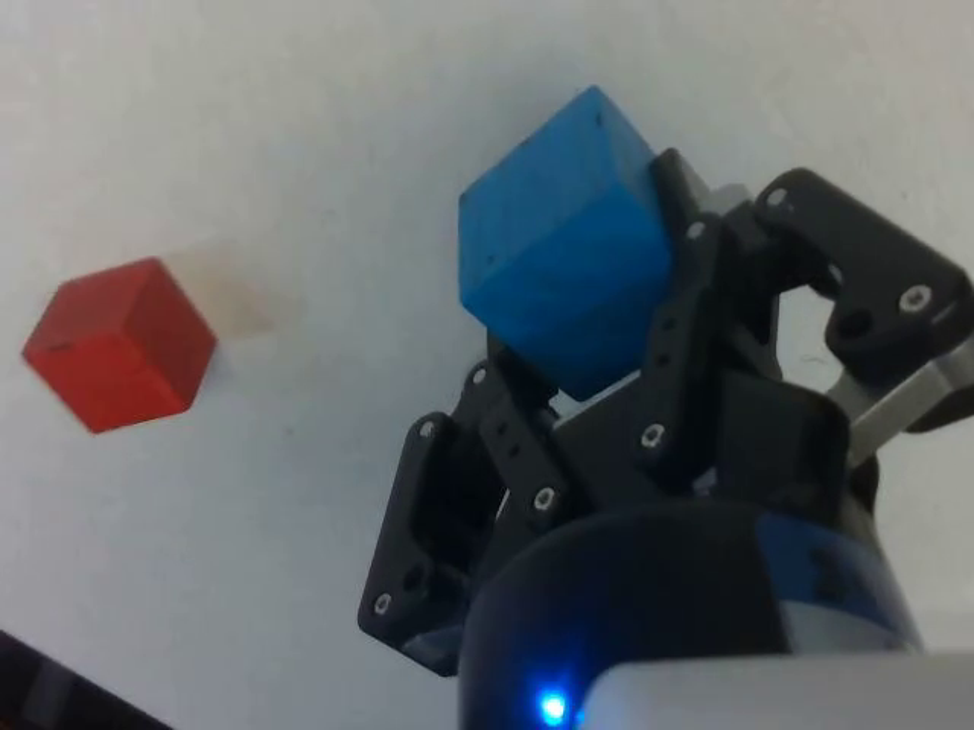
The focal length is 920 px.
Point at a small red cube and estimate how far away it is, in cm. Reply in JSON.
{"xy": [122, 345], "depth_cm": 37.1}
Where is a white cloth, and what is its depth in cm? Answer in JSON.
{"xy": [306, 137], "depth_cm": 36.2}
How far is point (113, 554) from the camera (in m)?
0.554
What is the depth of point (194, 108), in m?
0.355
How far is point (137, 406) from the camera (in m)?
0.394
